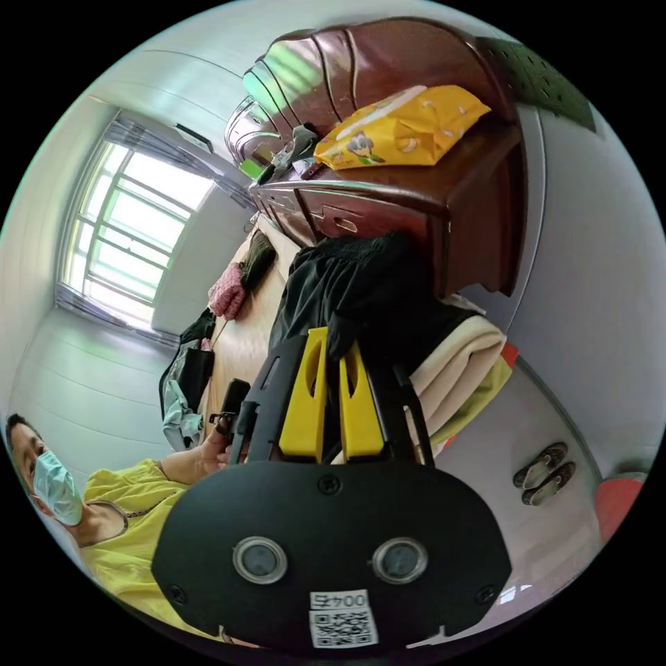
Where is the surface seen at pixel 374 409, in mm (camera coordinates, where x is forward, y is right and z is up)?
(72, 16, -29)

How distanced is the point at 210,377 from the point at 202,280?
7.503 feet

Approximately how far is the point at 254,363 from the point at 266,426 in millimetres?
963

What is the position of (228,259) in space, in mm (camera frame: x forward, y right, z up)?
(2797, -1739, 1280)

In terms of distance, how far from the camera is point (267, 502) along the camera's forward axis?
0.128 ft

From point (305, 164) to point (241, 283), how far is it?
1159 mm

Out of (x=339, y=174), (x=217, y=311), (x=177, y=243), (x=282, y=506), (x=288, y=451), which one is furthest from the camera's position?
(x=177, y=243)

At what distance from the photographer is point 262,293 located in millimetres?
1144

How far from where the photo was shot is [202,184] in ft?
6.417

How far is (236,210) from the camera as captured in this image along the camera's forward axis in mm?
2446

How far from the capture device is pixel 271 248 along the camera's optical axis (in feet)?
3.884

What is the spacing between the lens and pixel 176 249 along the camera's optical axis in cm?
228.9

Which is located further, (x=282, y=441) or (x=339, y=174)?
(x=339, y=174)

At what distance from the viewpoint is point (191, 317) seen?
3.044m

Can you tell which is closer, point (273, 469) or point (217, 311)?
point (273, 469)

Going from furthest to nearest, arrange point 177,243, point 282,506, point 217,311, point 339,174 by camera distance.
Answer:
1. point 177,243
2. point 217,311
3. point 339,174
4. point 282,506

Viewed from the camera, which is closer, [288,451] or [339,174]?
[288,451]

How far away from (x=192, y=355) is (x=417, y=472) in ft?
5.774

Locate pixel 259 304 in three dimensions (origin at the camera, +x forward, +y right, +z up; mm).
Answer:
(1119, -451, 190)

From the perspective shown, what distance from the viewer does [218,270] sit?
9.278 feet

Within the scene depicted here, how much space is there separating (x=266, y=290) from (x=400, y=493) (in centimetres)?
119.3

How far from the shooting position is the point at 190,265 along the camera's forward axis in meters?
2.539

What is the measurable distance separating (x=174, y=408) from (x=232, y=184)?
308.4cm
